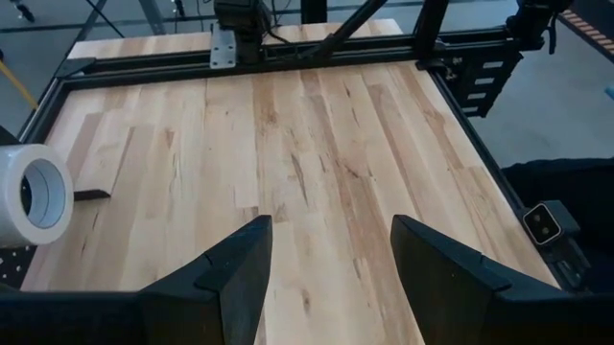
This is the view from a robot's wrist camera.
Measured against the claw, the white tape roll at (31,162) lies left.
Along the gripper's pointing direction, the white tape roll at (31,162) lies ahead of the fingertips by 0.227m.
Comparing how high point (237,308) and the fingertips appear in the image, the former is lower.
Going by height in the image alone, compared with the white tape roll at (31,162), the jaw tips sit lower.
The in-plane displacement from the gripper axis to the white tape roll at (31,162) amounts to 0.319m left and 0.047m down.
